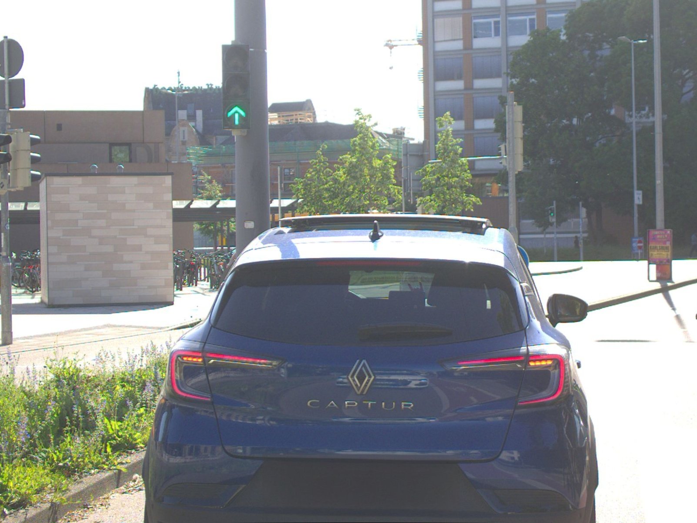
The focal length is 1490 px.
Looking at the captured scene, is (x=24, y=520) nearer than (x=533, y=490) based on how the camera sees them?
No

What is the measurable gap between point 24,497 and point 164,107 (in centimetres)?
6375

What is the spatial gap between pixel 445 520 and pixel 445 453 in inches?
9.5

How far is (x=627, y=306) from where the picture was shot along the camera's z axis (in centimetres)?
2802

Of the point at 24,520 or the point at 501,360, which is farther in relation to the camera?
the point at 24,520

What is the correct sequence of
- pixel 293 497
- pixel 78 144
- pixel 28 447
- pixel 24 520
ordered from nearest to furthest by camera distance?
pixel 293 497 → pixel 24 520 → pixel 28 447 → pixel 78 144

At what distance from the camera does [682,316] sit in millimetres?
25361

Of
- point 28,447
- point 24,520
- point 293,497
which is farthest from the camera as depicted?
point 28,447

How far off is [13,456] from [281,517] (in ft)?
9.71

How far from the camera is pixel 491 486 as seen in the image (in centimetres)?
532

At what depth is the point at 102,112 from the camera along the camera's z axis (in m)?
69.7

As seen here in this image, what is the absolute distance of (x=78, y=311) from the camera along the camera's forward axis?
2913 cm

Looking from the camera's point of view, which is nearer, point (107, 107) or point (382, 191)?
point (382, 191)

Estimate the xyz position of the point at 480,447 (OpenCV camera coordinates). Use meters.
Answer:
(0.47, 0.66, 5.32)

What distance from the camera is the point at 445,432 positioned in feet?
17.5

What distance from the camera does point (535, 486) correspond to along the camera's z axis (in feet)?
17.4

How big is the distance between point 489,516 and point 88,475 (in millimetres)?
3829

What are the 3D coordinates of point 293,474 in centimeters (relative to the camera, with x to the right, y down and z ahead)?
(-20, 75, 531)

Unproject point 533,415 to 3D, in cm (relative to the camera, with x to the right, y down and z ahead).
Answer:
(67, 55, 540)

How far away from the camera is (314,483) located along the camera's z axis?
5.51m

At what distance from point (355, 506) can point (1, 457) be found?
3.80 meters

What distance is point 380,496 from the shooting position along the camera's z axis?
214 inches

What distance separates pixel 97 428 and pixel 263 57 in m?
5.34
